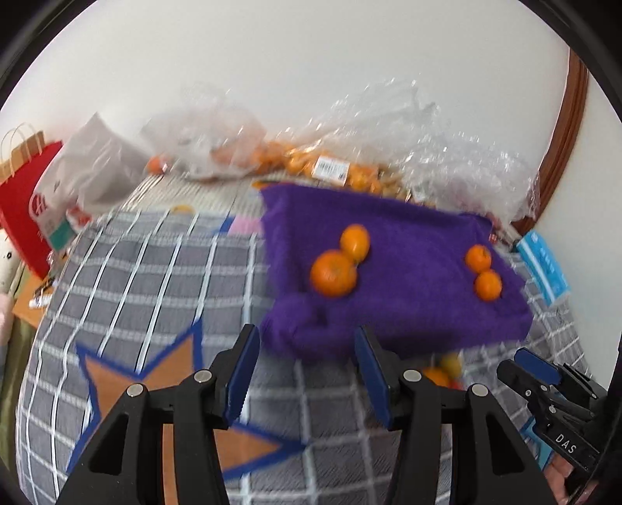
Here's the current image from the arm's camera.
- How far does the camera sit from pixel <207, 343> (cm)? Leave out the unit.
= 16.7
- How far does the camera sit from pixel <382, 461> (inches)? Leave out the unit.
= 4.9
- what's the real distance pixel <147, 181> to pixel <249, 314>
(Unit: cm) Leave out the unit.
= 31.9
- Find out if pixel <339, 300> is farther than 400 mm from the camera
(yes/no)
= no
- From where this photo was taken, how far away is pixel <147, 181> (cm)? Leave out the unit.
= 31.8
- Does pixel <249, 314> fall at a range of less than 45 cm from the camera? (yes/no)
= yes
